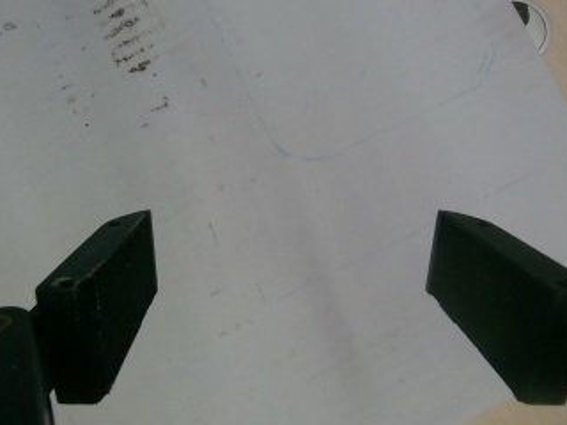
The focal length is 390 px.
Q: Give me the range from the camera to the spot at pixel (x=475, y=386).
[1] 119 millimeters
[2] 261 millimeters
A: 2
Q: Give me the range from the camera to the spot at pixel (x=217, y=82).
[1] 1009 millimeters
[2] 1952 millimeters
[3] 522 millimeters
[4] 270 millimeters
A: 4
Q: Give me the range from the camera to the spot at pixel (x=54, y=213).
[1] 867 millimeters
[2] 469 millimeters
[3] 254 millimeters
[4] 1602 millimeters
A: 3
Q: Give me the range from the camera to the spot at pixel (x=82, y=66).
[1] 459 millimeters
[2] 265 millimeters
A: 2
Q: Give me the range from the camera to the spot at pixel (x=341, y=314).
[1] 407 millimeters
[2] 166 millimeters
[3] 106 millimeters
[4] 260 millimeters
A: 4
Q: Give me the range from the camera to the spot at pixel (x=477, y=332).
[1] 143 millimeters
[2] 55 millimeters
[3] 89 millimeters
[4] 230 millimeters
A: 3
